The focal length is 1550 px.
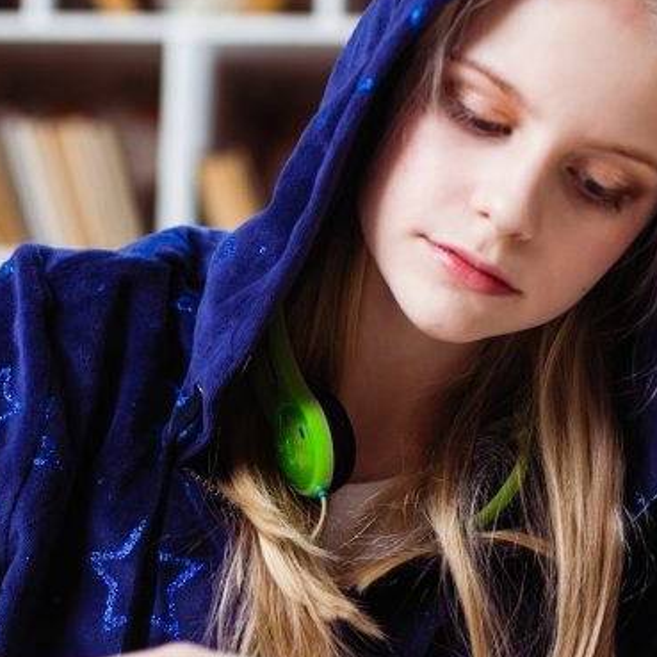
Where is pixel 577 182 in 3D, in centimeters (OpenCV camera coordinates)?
(17, -10, 111)

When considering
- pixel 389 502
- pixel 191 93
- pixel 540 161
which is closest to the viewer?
pixel 540 161

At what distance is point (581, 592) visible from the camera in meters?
1.17

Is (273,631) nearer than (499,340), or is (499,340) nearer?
(273,631)

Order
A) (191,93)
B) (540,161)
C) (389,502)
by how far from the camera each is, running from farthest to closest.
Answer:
(191,93) → (389,502) → (540,161)

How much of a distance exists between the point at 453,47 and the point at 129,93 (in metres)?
2.14

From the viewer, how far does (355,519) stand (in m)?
1.23

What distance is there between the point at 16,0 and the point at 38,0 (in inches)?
18.2

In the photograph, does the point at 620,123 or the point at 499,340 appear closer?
the point at 620,123

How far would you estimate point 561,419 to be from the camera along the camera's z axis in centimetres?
125

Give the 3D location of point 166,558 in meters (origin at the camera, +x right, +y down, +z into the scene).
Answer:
(-0.12, 0.17, 1.14)

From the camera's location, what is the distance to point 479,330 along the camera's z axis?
1.11 metres

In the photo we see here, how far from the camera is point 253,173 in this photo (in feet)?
9.89

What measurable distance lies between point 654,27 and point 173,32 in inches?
68.0

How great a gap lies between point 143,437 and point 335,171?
0.25 m

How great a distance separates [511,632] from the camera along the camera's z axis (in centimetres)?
119

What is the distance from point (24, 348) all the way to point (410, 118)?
0.32m

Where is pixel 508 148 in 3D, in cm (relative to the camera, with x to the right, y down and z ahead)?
(12, -12, 107)

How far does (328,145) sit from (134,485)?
11.3 inches

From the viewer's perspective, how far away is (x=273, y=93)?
120 inches

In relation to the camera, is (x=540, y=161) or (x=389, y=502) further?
(x=389, y=502)

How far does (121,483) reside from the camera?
44.9 inches

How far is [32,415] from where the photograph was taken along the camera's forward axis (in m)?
1.09
